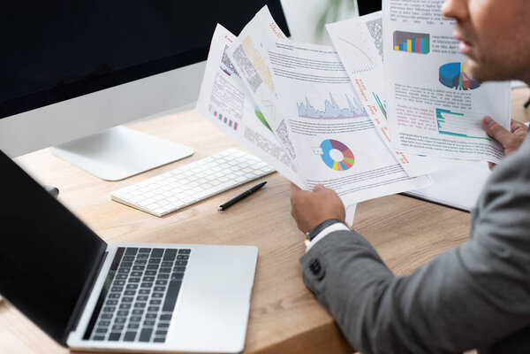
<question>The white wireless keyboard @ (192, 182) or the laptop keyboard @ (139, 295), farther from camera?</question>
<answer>white wireless keyboard</answer>
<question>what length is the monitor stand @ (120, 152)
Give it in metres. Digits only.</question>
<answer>0.24</answer>
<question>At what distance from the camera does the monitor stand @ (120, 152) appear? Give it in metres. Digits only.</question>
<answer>1.55</answer>
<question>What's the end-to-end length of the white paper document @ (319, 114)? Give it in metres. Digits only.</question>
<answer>0.32</answer>
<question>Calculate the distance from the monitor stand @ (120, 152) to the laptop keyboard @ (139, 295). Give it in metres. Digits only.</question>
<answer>0.46</answer>
